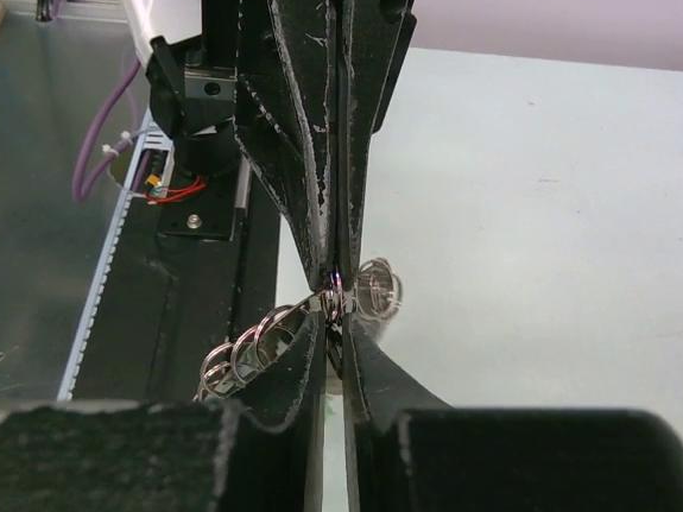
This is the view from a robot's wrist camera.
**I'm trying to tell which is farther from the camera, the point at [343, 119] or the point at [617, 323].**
the point at [617, 323]

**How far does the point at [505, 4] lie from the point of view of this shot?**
approx. 0.668 metres

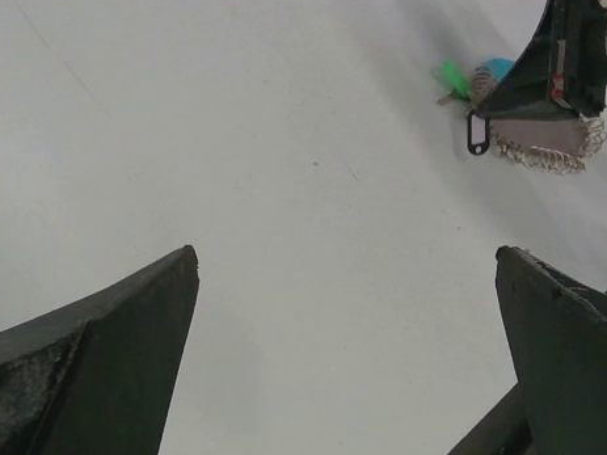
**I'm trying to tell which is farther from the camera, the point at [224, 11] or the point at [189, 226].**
the point at [224, 11]

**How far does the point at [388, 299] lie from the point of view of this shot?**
approx. 0.408 metres

